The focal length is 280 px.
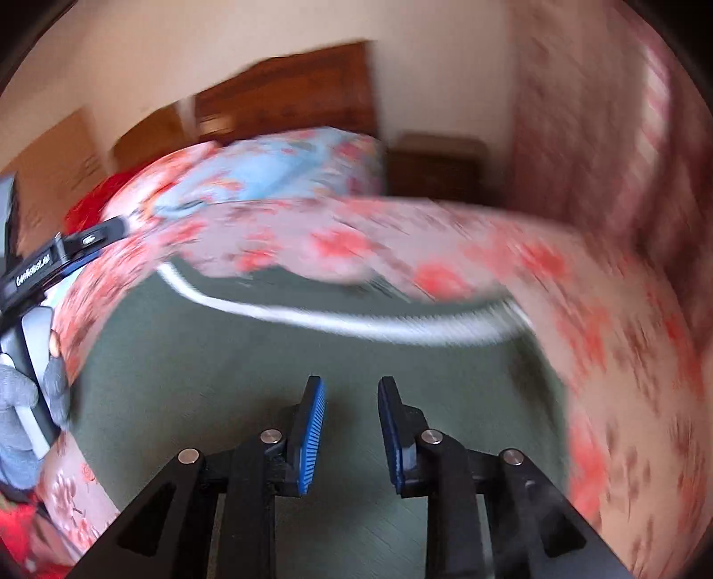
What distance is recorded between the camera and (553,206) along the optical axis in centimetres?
50.1

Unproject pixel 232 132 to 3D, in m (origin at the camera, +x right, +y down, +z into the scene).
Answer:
(-0.854, -1.278, 1.528)

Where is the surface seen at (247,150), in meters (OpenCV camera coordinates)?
(-0.442, -0.678, 0.957)

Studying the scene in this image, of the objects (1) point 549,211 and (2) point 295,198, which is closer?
(2) point 295,198

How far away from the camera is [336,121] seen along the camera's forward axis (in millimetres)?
1298

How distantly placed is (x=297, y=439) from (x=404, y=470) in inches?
1.24

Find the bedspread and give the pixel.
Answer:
[601,334]

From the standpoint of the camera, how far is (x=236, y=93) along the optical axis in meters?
1.31

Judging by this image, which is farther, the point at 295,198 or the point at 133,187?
the point at 133,187

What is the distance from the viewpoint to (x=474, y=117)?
1086mm

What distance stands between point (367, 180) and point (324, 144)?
0.27m

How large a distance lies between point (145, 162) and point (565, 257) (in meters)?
3.38

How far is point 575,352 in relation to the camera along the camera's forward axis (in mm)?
162

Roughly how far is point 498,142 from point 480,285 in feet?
4.77

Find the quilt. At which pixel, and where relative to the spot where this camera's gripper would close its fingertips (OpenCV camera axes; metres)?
(277, 170), offset (-0.282, -0.571, 0.789)

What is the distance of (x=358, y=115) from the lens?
1240mm

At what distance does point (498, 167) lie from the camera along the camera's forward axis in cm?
124.2

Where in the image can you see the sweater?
(267, 357)

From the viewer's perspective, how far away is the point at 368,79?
3.496 ft

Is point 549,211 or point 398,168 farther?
point 398,168
